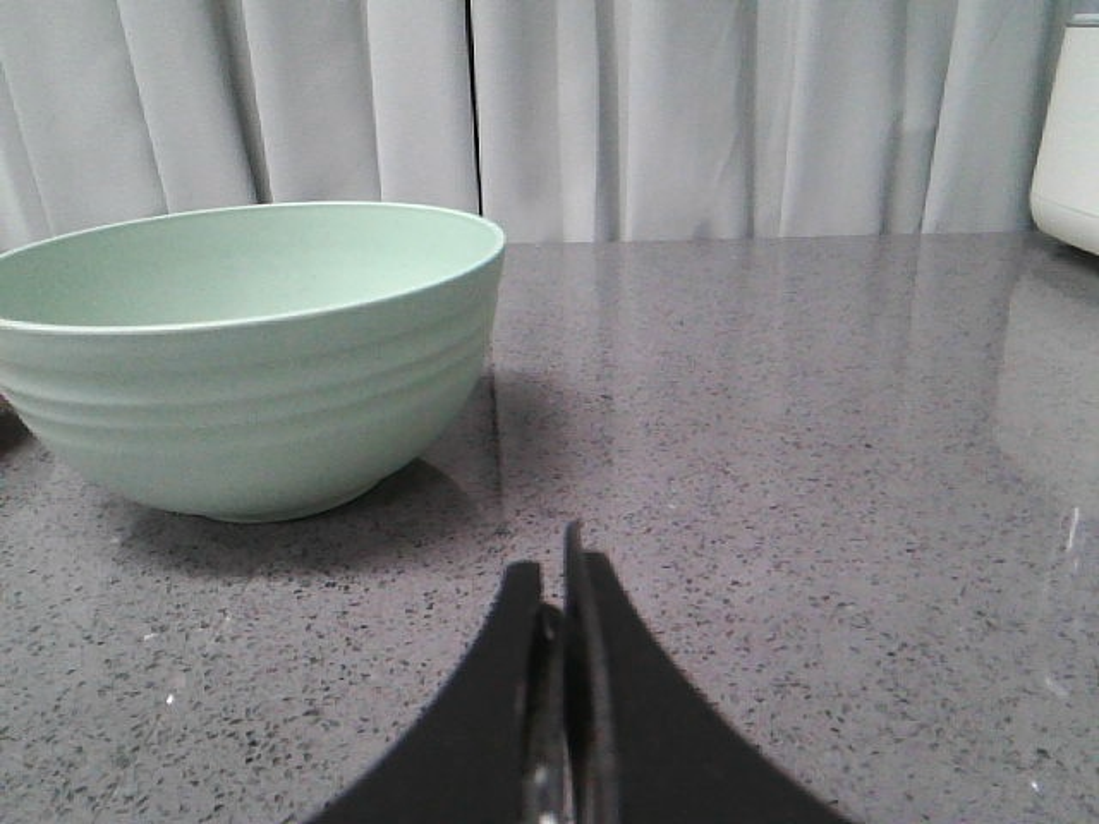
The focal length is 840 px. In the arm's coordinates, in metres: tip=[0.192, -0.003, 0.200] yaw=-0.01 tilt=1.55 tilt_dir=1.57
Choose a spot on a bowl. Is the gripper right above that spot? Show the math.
Bowl: pixel (249, 352)
Where the gripper would land: below the picture
Error right in the picture ≈ -0.089 m
Error up in the picture ≈ 0.134 m
Picture right, in the arm's axes = (cos(yaw), sin(yaw)) = (cos(-0.01), sin(-0.01)) = (1.000, -0.010)
Picture up, in the arm's axes = (-sin(yaw), cos(yaw)) = (0.010, 1.000)
Move = error right × picture right + error up × picture up = -0.089 × (1.000, -0.010) + 0.134 × (0.010, 1.000) = (-0.088, 0.135) m
Target = tip + move = (0.192, -0.003) + (-0.088, 0.135) = (0.104, 0.132) m
Distance to move = √((-0.088)² + 0.135²) = 0.161 m
Lined up (within 0.02 m)? 0.161 ≥ 0.02, so no
